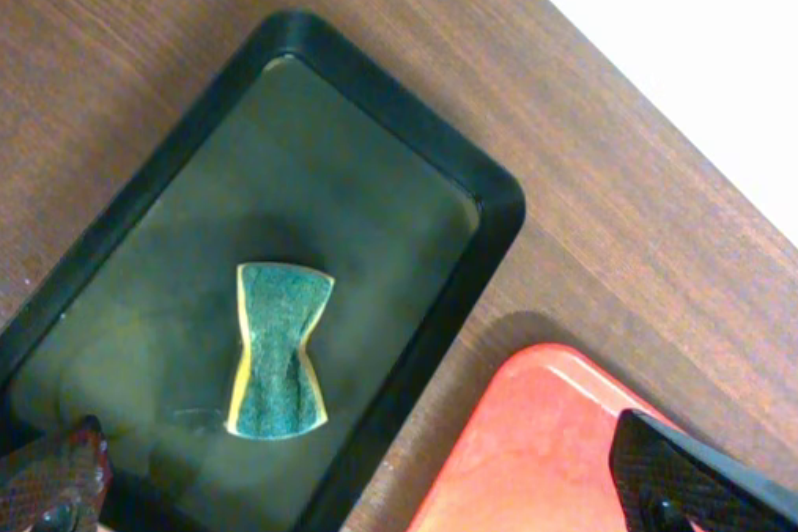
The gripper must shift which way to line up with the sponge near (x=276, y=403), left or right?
left
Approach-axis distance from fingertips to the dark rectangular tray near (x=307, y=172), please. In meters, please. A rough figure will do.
0.24 m
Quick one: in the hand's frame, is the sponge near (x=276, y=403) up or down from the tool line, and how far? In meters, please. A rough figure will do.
0.11 m down
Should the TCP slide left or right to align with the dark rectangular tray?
left
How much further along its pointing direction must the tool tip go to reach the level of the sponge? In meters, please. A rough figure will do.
0.14 m
